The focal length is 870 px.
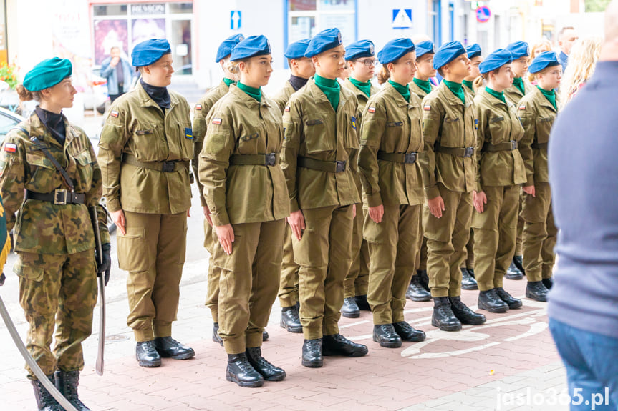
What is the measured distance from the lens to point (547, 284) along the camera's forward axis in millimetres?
8461

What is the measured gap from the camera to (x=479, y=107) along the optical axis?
303 inches

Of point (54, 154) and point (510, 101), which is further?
point (510, 101)

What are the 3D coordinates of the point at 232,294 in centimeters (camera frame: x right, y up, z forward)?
(-50, -58, 568)

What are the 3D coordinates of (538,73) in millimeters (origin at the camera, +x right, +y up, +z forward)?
(2191, 1260, 8281)

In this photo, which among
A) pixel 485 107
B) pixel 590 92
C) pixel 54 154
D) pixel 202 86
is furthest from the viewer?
pixel 202 86

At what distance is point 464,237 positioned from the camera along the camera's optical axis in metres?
7.38

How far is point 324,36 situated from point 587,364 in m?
4.01

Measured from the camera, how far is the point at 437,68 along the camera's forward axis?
7.25 metres

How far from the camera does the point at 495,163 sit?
24.9 ft

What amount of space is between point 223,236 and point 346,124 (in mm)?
1279

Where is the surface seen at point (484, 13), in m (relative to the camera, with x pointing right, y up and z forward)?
(5.41, 5.94, 26.70)

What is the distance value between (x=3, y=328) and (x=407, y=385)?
3578 mm

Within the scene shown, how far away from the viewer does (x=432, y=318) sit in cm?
732

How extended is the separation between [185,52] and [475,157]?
2492 cm

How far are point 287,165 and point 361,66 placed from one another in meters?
1.61

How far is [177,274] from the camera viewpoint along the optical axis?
252 inches

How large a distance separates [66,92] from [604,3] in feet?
256

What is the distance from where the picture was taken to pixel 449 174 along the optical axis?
7059 millimetres

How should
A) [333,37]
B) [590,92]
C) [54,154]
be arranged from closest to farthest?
[590,92] < [54,154] < [333,37]

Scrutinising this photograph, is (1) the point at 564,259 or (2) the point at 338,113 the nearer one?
(1) the point at 564,259

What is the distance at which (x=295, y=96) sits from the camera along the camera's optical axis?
618 cm

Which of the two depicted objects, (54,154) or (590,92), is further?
(54,154)
